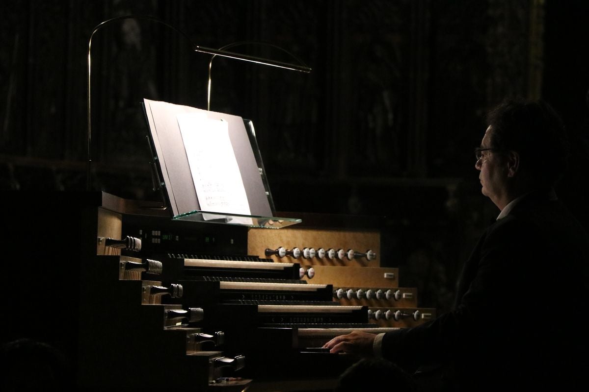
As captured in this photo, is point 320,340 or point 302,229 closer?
point 320,340

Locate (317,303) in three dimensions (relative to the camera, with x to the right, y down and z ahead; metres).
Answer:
(0.11, 0.52, 7.79)

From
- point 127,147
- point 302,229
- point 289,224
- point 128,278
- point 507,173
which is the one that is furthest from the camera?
point 127,147

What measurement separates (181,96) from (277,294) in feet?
16.1

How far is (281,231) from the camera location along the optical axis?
9.55m

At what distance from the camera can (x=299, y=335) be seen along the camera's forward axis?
6930mm

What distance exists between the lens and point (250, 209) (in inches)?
320

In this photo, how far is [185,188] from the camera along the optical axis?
24.8ft

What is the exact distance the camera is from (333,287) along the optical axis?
29.5 feet

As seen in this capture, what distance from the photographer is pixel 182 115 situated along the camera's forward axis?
320 inches

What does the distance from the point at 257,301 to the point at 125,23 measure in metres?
5.42

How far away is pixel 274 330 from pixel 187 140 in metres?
1.42

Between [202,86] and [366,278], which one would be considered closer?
[366,278]

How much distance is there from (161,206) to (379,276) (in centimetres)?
266

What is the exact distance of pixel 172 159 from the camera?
300 inches

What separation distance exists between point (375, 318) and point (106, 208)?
302cm

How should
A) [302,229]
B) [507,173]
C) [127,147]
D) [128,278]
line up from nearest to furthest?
[507,173], [128,278], [302,229], [127,147]

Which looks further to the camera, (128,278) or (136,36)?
(136,36)

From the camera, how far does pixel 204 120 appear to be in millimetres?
8383

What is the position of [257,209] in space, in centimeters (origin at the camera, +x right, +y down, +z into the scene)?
(-19, 7, 821)

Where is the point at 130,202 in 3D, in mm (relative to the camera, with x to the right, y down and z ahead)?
(-758, 28, 7375)

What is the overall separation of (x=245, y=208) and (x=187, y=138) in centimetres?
47

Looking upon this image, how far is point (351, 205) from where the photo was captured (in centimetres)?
1309
